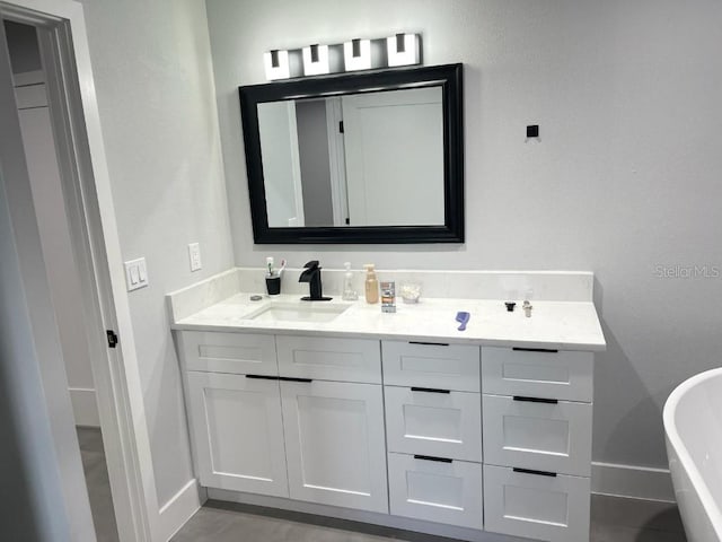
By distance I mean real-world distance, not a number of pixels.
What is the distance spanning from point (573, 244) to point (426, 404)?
0.95 metres

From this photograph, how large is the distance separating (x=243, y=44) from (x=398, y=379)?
1.73 metres

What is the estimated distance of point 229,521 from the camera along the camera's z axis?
2367mm

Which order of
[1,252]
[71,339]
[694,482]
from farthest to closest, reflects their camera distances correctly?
[71,339], [694,482], [1,252]

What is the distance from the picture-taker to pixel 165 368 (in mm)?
2262

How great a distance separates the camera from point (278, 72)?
8.11 ft

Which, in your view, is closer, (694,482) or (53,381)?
(53,381)

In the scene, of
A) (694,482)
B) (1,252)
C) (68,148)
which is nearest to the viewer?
(1,252)

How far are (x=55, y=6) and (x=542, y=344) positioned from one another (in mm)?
1962

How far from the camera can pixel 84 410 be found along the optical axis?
3258mm

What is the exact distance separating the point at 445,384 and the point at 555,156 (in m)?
1.07

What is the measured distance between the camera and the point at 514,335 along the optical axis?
75.4 inches

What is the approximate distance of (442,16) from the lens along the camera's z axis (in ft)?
7.34

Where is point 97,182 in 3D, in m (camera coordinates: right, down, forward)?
(-0.93, -0.31, 1.86)

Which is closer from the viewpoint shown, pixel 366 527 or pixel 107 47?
pixel 107 47

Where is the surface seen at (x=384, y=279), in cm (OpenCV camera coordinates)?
(11, 4, 256)

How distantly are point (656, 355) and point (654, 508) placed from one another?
2.22ft

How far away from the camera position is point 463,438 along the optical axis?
2016mm

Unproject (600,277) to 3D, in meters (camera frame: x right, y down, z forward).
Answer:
(1.04, 0.03, 2.28)

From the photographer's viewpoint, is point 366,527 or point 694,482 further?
point 366,527

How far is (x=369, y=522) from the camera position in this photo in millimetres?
2299

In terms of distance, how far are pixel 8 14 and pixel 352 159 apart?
4.53 feet

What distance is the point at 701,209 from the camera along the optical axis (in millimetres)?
2117
